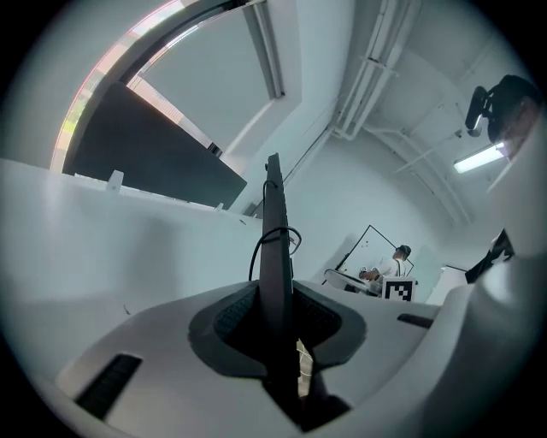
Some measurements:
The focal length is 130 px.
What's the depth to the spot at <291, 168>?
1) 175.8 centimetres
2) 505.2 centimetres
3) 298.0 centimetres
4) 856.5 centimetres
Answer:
1) 175.8 centimetres
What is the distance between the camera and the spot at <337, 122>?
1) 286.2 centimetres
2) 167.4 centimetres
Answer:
2) 167.4 centimetres
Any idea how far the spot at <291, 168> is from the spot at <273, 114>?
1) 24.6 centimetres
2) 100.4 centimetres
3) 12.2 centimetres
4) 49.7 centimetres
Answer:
2) 100.4 centimetres
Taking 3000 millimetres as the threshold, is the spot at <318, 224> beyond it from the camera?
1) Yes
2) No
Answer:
2) No
